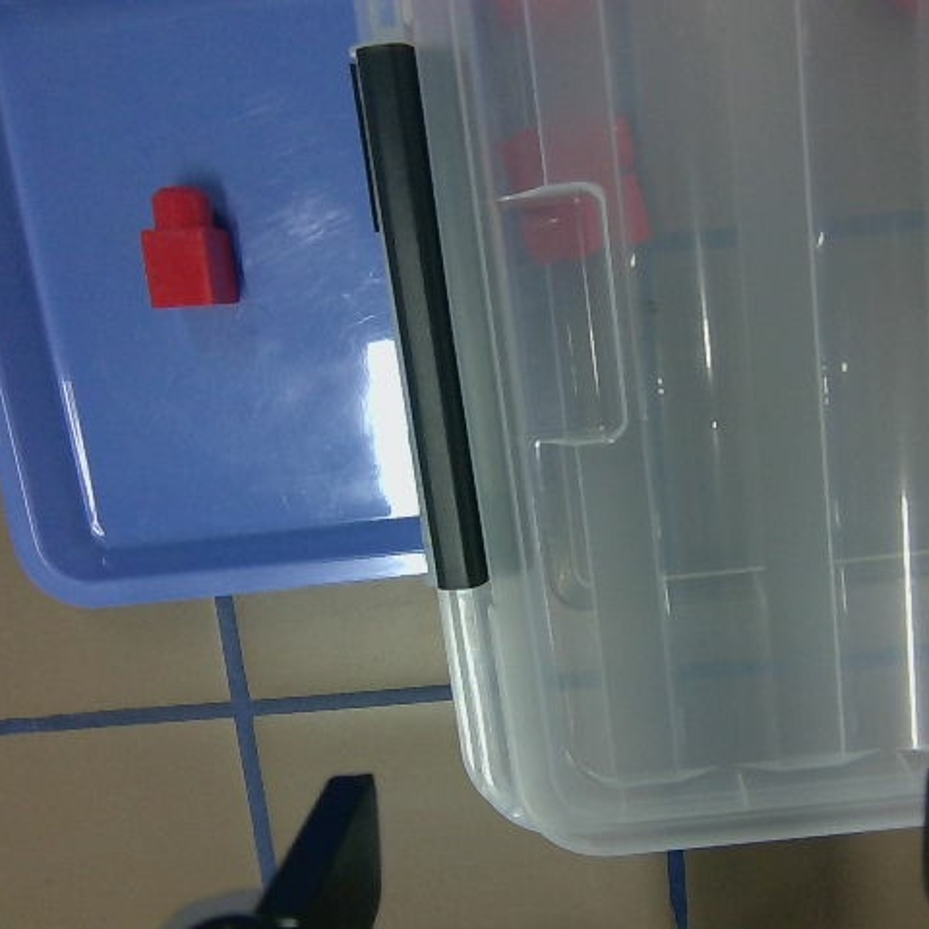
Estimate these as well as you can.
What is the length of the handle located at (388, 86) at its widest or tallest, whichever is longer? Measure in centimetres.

Looks like 17.3 centimetres.

